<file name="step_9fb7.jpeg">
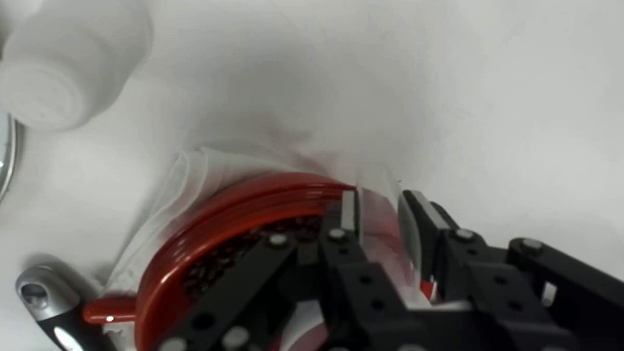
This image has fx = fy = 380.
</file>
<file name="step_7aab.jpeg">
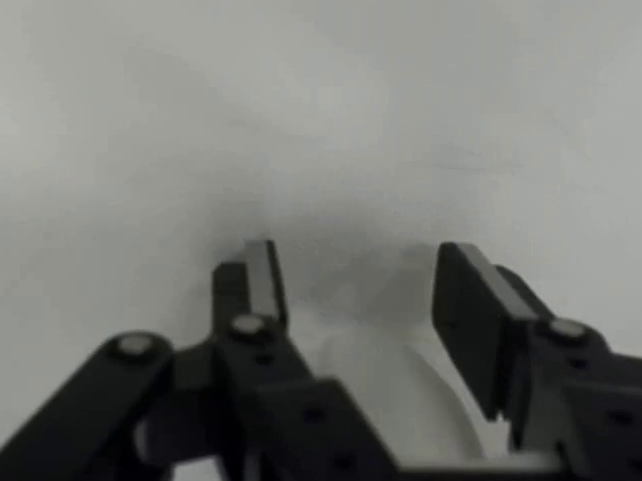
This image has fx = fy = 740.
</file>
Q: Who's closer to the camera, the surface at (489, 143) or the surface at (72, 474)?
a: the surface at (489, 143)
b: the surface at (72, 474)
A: b
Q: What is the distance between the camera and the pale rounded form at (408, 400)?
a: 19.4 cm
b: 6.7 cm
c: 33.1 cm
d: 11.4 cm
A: a
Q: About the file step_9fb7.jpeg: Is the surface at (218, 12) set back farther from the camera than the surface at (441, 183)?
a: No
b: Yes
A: a
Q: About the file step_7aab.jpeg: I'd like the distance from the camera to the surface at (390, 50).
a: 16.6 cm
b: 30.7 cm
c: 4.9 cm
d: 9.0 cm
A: a
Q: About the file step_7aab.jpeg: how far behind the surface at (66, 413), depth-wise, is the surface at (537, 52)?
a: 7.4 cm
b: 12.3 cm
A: a
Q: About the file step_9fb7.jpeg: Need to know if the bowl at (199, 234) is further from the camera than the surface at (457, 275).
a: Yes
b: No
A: a
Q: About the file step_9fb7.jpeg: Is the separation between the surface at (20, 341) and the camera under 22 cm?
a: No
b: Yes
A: a
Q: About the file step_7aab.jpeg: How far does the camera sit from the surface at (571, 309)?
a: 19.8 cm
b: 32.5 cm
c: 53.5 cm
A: a
